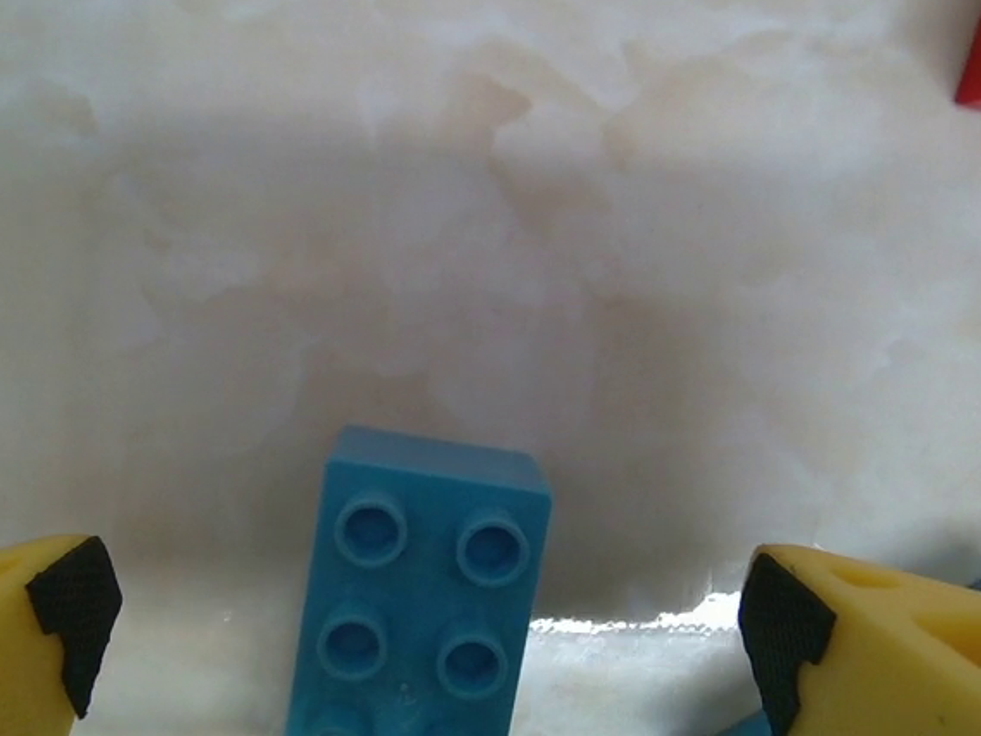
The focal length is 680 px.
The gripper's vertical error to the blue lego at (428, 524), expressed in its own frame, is 0.007 meters up.
